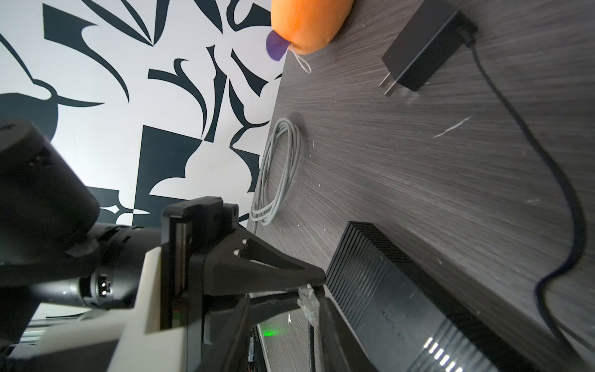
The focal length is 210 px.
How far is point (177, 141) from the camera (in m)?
0.544
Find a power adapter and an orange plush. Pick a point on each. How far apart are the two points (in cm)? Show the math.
Power adapter: pixel (428, 40), depth ≈ 14.5 cm
Orange plush: pixel (306, 22), depth ≈ 24.7 cm
Offset across the image ≈ 11.5 cm
Depth offset = 24.7 - 14.5 = 10.2 cm
Total distance = sqrt(offset across the image^2 + depth offset^2) = sqrt(11.5^2 + 10.2^2) = 15.4 cm
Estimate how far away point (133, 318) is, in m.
0.076
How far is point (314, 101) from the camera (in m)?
0.339
